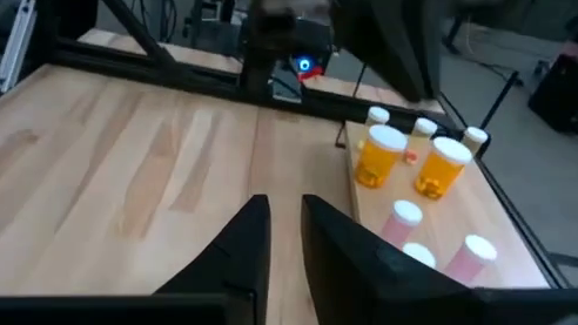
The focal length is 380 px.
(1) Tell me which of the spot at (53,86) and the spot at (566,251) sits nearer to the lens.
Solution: spot at (53,86)
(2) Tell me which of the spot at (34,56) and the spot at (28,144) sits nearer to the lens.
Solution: spot at (28,144)
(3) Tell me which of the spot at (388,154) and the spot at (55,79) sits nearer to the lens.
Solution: spot at (388,154)
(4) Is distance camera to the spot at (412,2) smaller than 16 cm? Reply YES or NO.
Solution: NO
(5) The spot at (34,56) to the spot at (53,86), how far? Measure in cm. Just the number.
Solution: 8.3
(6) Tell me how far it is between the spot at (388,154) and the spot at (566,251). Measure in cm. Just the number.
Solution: 197.2
